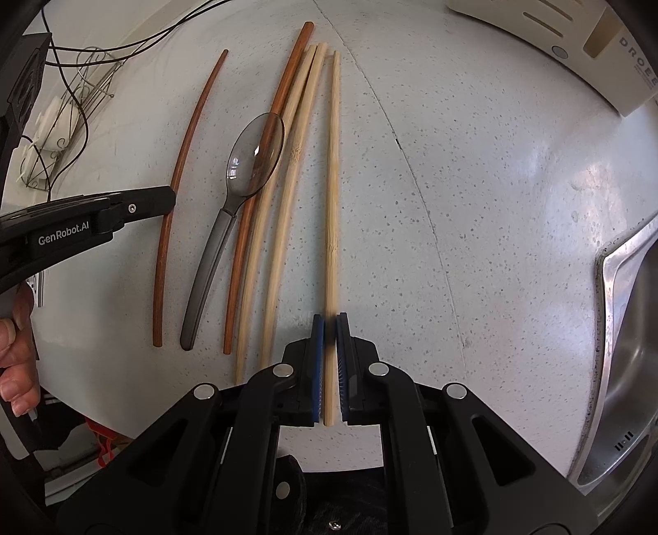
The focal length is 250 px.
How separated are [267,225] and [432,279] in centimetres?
9.4

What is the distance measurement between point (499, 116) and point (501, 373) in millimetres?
156

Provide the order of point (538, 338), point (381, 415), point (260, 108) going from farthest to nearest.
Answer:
point (260, 108) > point (538, 338) > point (381, 415)

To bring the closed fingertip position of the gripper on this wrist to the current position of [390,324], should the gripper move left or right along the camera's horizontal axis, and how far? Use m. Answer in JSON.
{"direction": "right", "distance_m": 0.032}

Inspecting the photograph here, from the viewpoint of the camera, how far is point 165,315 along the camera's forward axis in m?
0.15

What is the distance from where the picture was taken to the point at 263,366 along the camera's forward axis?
0.452 ft

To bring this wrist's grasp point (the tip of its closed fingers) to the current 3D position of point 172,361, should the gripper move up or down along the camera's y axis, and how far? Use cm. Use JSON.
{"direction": "down", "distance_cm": 4.0}

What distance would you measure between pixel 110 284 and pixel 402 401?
0.25 metres

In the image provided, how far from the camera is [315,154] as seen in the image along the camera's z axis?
13.4 cm

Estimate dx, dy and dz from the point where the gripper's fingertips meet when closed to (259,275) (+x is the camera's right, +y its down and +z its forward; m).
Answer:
(-0.040, -0.028, 0.011)

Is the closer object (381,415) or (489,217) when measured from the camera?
(381,415)

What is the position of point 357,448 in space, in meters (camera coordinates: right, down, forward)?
(0.019, 0.119, 0.127)

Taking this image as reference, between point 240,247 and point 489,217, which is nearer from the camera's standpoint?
point 489,217

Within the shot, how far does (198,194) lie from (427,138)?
0.485ft

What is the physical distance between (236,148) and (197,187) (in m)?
0.04

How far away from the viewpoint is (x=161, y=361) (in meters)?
0.16

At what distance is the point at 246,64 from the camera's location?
148 mm

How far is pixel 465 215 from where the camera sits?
11.8 cm

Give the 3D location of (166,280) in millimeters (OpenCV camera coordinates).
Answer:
(-115, 14, 155)

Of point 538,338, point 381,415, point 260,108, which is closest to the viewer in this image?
point 381,415

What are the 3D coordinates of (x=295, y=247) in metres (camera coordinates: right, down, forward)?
(-0.017, -0.007, 0.136)

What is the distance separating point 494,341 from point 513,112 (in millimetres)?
143

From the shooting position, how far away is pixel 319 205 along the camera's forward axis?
0.438 ft

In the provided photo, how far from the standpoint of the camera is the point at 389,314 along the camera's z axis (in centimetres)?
12.5

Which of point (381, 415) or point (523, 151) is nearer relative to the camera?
point (381, 415)

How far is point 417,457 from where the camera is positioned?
0.04 meters

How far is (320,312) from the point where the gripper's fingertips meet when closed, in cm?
1.1
